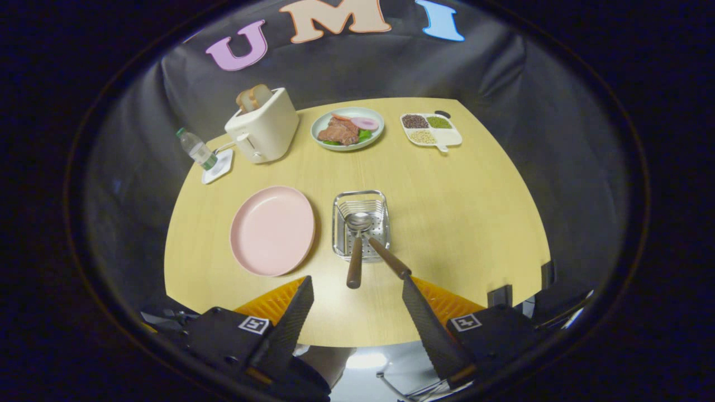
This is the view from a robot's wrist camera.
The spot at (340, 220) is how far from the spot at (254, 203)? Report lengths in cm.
I get 23.4 centimetres.
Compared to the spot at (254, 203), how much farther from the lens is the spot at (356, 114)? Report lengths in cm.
by 12.6 centimetres
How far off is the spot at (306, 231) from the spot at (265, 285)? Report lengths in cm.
About 15.8 centimetres.
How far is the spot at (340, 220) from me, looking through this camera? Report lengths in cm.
29.1 centimetres.
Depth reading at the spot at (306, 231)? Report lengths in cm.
About 34.1 centimetres.
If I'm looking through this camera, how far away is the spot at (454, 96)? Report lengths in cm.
Estimated at 56.5 centimetres.
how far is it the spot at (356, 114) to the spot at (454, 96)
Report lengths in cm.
Roughly 47.5 centimetres in a straight line.
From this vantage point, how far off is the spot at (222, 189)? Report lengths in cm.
It's roughly 43.8 centimetres from the lens.
